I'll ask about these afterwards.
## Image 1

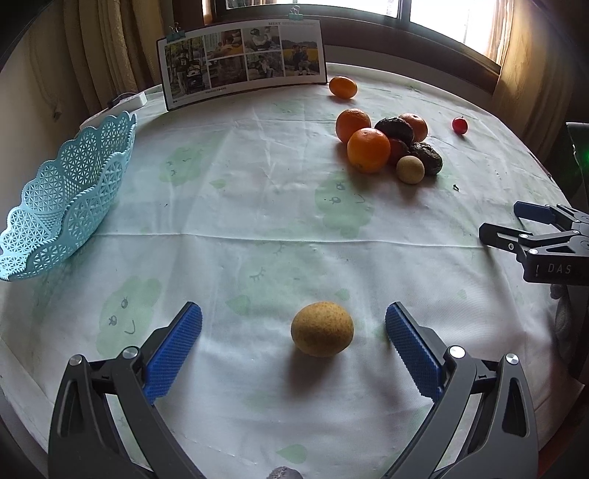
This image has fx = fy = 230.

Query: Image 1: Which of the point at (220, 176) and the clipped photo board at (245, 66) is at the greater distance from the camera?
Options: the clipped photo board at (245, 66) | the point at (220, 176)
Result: the clipped photo board at (245, 66)
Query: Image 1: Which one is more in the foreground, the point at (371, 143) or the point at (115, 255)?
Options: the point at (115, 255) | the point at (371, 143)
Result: the point at (115, 255)
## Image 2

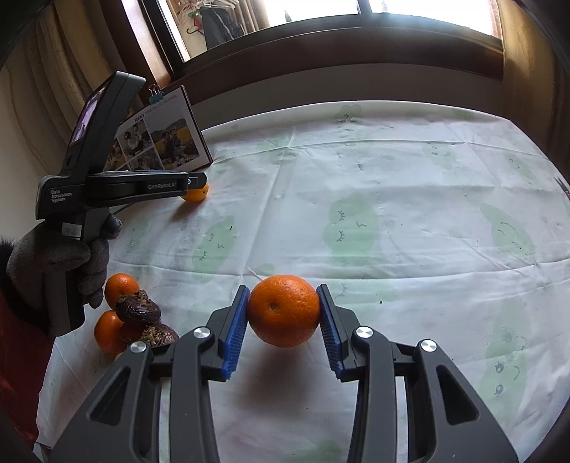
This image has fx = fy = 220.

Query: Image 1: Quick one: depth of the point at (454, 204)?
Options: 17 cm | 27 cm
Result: 17 cm
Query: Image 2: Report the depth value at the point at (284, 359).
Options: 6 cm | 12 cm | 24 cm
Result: 12 cm
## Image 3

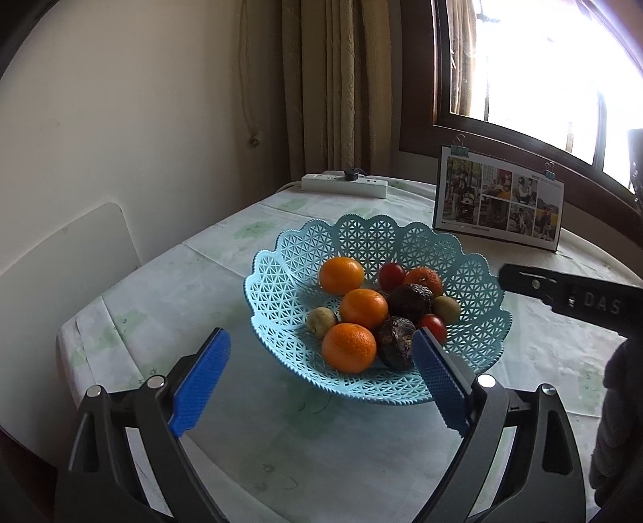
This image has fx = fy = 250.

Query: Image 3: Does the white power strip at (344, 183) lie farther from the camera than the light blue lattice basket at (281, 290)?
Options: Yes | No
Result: Yes
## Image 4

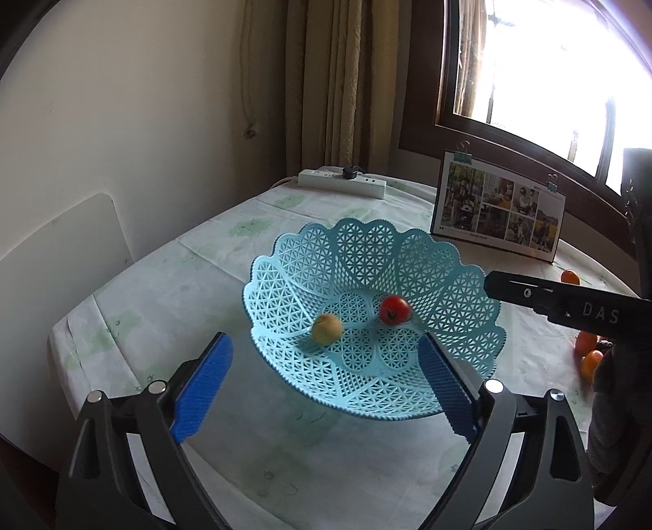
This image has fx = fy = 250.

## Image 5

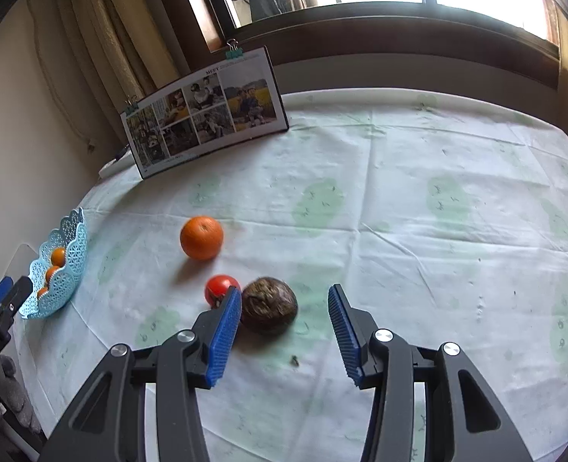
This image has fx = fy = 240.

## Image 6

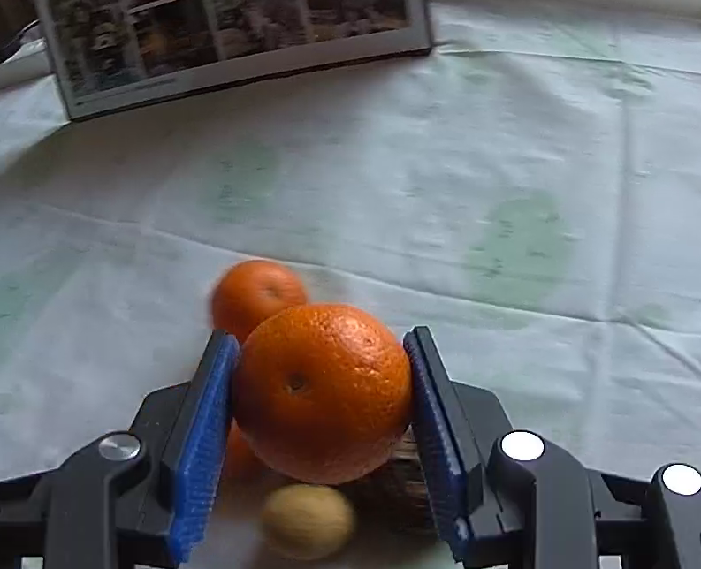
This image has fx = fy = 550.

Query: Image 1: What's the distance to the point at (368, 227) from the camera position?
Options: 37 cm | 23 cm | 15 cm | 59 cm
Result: 15 cm
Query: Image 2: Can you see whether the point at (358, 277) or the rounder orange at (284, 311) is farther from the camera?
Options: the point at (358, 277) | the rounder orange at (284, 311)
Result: the point at (358, 277)
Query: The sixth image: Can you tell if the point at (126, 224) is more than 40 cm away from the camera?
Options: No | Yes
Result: No
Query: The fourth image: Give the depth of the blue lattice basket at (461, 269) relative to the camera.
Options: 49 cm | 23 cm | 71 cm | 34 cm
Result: 23 cm
